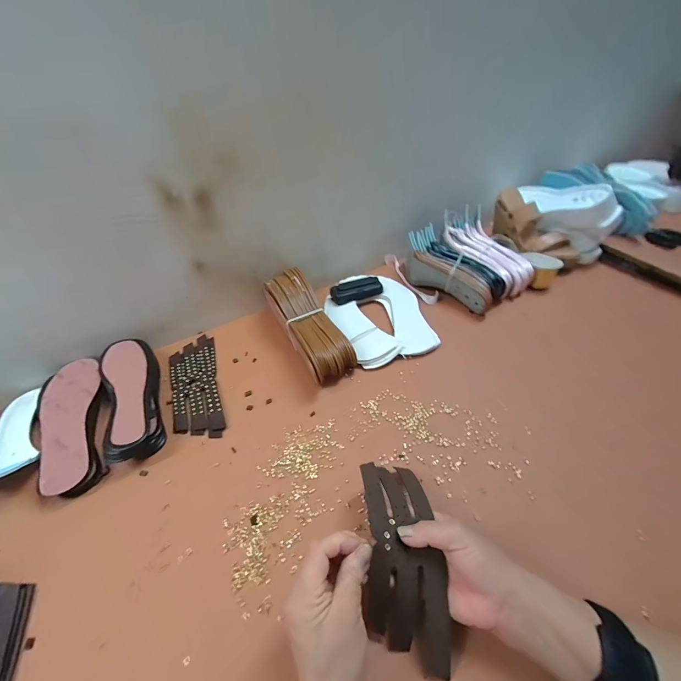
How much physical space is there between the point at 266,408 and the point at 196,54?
22.80 inches

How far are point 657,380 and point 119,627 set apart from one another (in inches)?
38.11

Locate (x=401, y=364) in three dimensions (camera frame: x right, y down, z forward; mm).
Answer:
(103, 41, 535)

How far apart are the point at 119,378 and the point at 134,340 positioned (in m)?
0.096

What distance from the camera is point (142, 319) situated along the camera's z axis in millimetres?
578

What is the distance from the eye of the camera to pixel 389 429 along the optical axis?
1.494 feet

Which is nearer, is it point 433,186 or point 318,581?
point 318,581

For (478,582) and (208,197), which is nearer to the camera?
(478,582)

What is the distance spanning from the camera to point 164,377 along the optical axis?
550mm

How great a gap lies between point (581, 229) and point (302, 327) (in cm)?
65.6

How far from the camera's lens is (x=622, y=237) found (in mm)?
711

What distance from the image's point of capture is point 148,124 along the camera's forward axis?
529 mm

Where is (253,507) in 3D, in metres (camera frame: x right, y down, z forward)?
(-0.106, 0.206, 0.389)

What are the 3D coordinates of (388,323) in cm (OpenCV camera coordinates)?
(9.2, -3.3, 61.1)

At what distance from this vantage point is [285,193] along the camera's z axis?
1.926 ft

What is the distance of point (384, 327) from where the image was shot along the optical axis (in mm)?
613

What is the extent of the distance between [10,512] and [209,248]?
469 millimetres

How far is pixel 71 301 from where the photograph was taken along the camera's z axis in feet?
1.715

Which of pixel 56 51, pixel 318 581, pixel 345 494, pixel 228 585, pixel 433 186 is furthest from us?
pixel 433 186

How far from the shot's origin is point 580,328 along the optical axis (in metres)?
0.674

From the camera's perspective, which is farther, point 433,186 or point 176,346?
point 433,186

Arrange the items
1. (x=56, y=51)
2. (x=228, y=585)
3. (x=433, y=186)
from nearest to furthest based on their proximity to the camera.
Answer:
(x=228, y=585) → (x=56, y=51) → (x=433, y=186)

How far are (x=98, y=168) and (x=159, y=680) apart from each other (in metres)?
0.669
